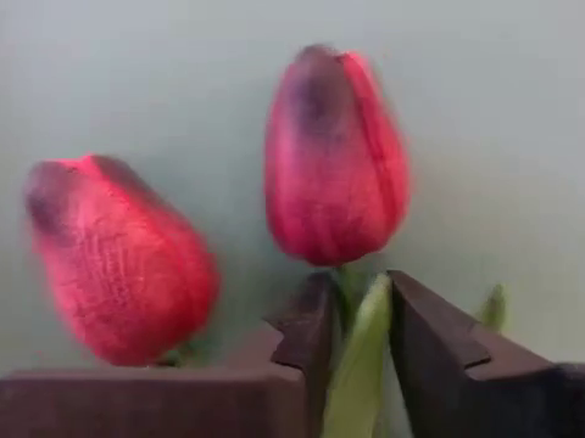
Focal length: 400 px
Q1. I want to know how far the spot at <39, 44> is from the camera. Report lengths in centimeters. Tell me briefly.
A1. Looking through the camera, the spot at <39, 44> is about 10.1 centimeters away.

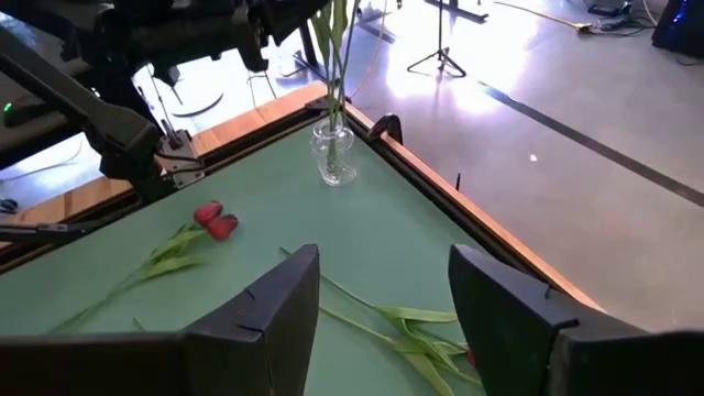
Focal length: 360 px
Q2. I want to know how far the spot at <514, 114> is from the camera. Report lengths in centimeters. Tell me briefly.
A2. Looking through the camera, the spot at <514, 114> is about 203.5 centimeters away.

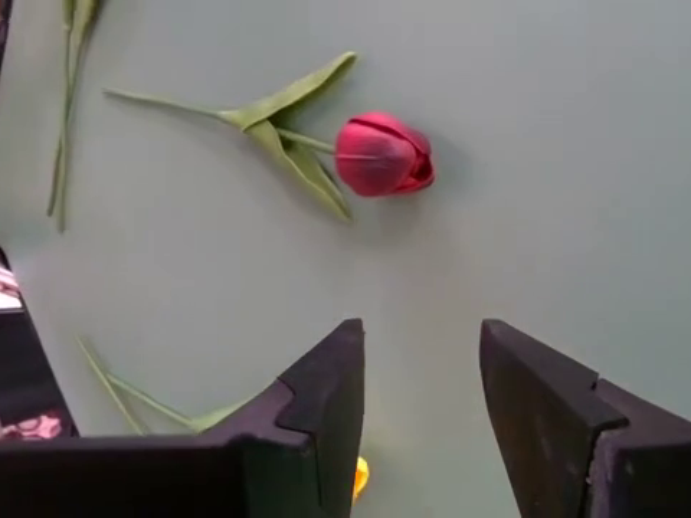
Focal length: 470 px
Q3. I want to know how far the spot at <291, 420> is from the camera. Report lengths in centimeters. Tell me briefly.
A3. Looking through the camera, the spot at <291, 420> is about 6.2 centimeters away.

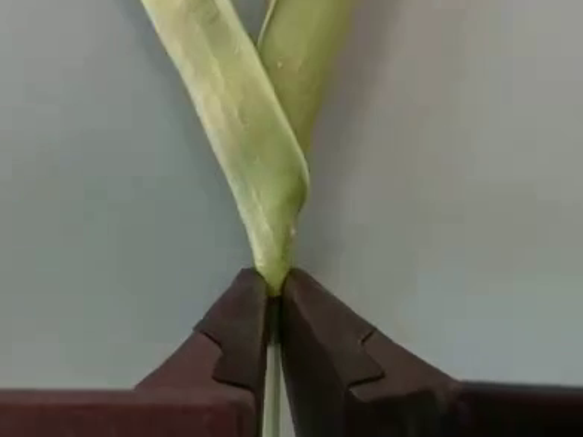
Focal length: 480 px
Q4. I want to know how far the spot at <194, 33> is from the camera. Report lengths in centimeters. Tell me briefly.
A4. Looking through the camera, the spot at <194, 33> is about 9.5 centimeters away.

